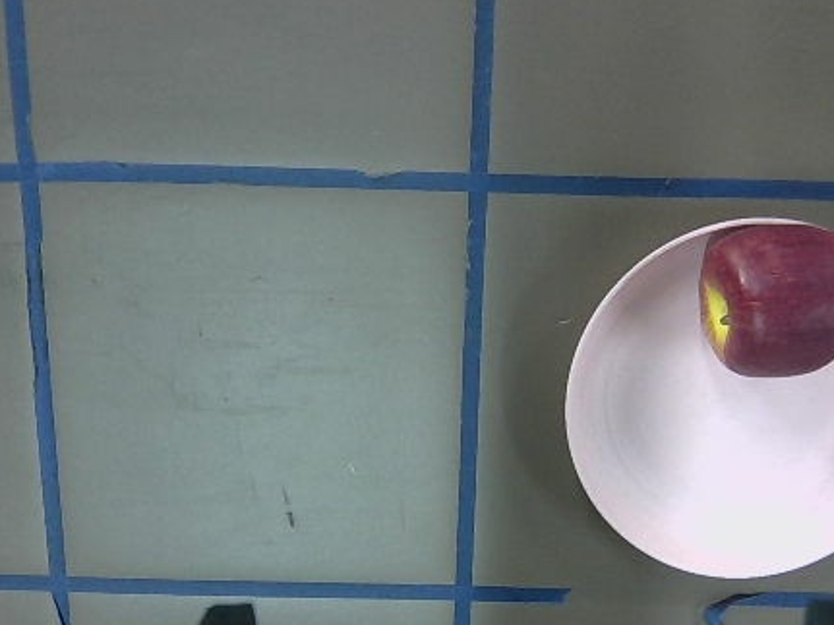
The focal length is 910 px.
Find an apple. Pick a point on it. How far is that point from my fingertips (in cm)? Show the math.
Where the fingertips would meet: at (527, 624), depth ≈ 15.9 cm
Apple: at (784, 291), depth ≈ 41.6 cm
Forward = object depth − fingertip depth = 41.6 − 15.9 = 25.7 cm
Right of the fingertips ≈ 13.6 cm
Down from the fingertips ≈ -9.1 cm
Straight-line distance = √(forward² + right² + down²) = √(25.7² + 13.6² + (-9.1)²) = 30.5 cm
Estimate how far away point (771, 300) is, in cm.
41.7
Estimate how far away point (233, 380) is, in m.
0.502
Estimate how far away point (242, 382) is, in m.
0.502
